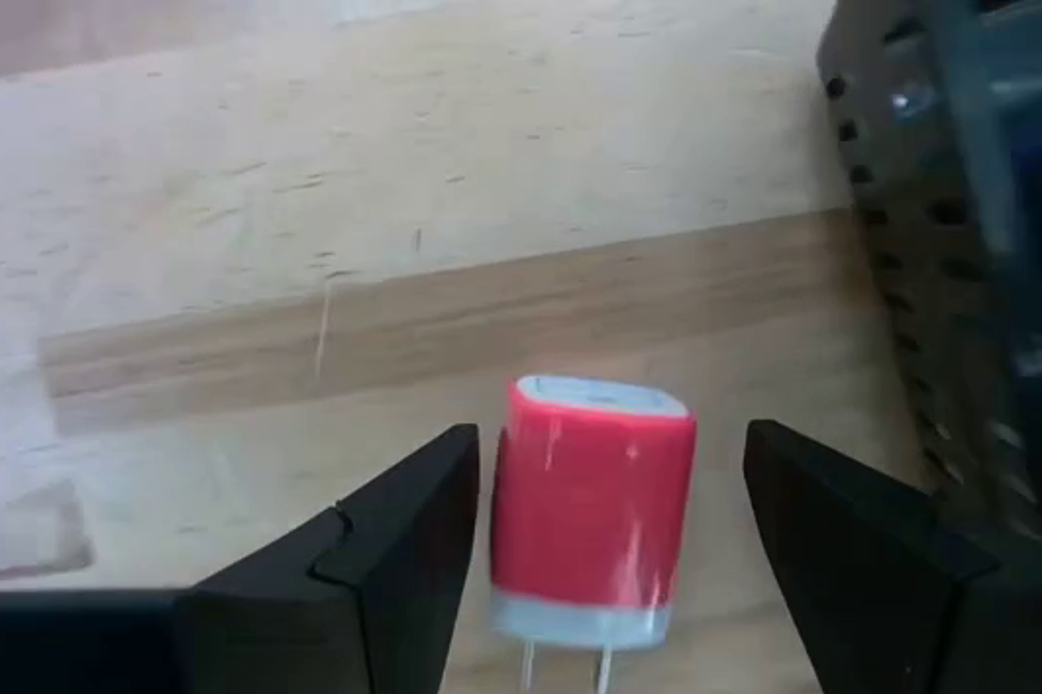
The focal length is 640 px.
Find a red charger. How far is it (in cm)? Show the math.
Location: (595, 453)
Endpoints: (493, 525), (677, 549)
Size in pixels = √((677 − 493)² + (549 − 525)²) = 186 px
Physical size ≈ 2.7 cm
Depth = focal length × physical size / size in pixels = 640 × 2.7 / 186 = 9.3 cm
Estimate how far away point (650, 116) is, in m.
0.11
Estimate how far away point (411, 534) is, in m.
0.07
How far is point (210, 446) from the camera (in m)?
0.12
